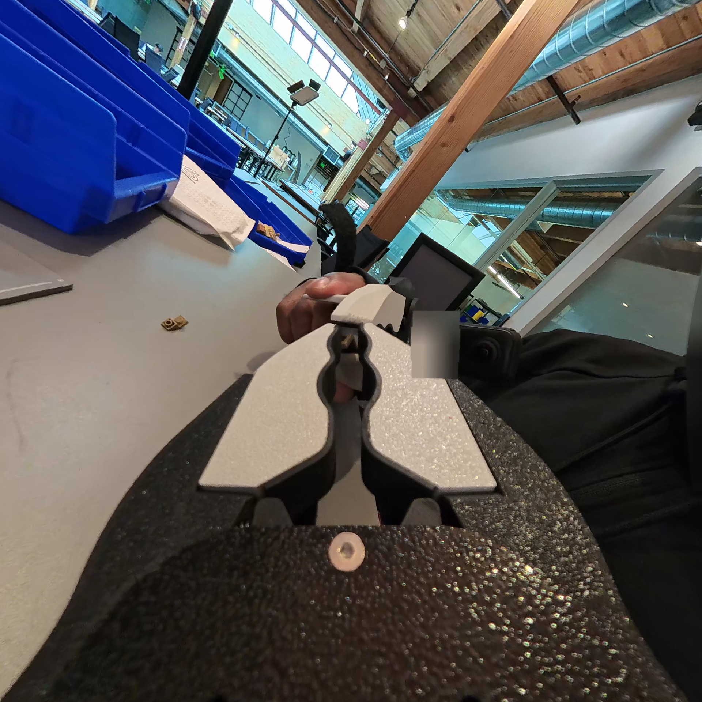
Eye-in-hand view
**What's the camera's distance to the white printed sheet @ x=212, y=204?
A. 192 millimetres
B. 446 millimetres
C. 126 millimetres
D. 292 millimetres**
B

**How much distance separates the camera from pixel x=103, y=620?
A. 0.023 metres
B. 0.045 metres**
B

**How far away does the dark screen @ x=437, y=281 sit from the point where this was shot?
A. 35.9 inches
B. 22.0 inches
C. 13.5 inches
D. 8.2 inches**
A

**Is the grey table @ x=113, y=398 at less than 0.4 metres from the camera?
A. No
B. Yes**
B

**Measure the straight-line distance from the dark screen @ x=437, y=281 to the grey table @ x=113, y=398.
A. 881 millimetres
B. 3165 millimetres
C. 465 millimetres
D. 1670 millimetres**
A

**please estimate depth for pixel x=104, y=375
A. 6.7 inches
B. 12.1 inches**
A

